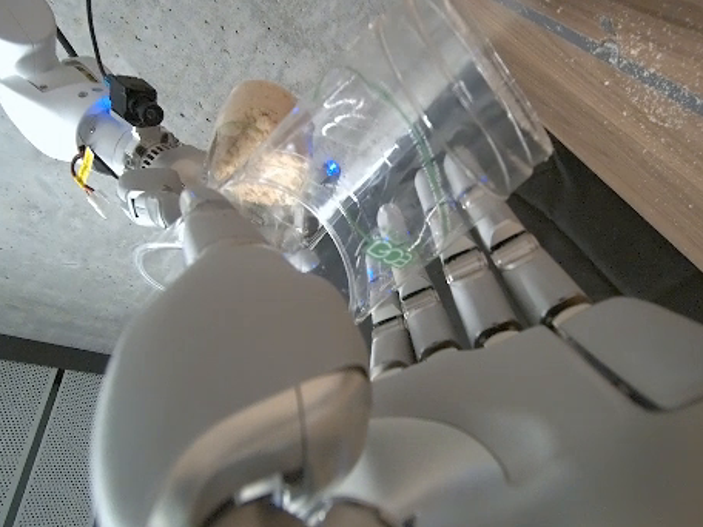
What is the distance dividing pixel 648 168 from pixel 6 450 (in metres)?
1.60

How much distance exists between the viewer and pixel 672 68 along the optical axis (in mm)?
218

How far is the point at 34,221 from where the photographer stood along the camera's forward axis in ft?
3.30

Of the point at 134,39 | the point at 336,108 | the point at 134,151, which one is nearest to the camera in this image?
the point at 336,108

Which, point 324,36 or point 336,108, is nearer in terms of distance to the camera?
point 336,108

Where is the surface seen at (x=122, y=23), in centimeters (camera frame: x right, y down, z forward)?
(-45.7, -44.5, 74.8)

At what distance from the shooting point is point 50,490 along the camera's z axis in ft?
3.54

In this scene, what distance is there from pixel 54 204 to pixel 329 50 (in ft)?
2.64

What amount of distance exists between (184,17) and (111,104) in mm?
575

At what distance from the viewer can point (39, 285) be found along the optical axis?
3.784 feet

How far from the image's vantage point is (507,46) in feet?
1.63

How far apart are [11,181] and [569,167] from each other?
125.1 cm

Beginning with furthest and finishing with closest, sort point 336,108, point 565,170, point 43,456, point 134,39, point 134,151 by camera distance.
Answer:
point 43,456, point 134,39, point 565,170, point 134,151, point 336,108

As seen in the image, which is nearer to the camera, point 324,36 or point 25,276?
point 324,36

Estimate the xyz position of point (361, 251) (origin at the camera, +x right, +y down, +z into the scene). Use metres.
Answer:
(0.004, -0.004, 0.119)

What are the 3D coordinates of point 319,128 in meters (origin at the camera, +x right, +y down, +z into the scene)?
(-0.010, -0.040, 0.112)

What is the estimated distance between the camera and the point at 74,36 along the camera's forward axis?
2.463 ft

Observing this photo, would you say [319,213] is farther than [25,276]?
No

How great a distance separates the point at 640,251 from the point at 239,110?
0.51 metres

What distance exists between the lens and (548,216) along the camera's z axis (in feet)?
1.80

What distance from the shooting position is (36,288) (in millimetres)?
1158

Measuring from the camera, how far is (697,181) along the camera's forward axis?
10.65 inches
